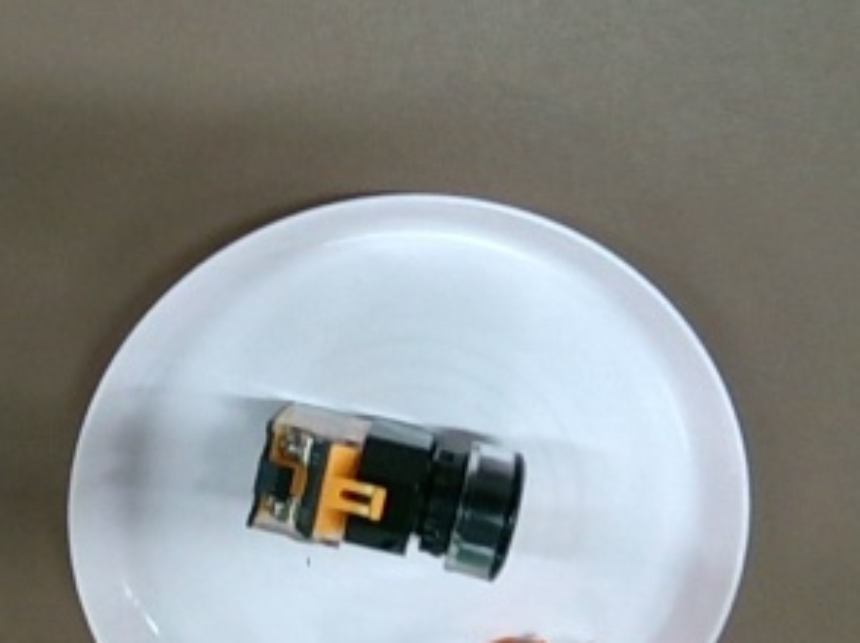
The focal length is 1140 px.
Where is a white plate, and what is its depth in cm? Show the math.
Pixel: (428, 311)
Opposite edges: (97, 642), (715, 369)
Span in the image = √((715 − 97)² + (642 − 369)²) = 676 px
Physical span ≈ 18.5 cm
Depth = focal length × physical span / span in the image = 1140 × 18.5 / 676 = 31.2 cm
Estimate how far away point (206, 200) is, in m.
0.302
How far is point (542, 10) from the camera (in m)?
0.288
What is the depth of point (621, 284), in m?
0.294
